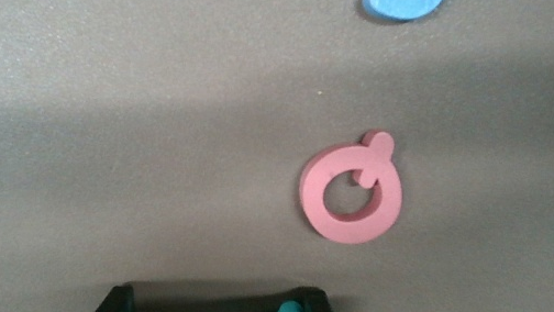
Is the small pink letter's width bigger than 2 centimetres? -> yes
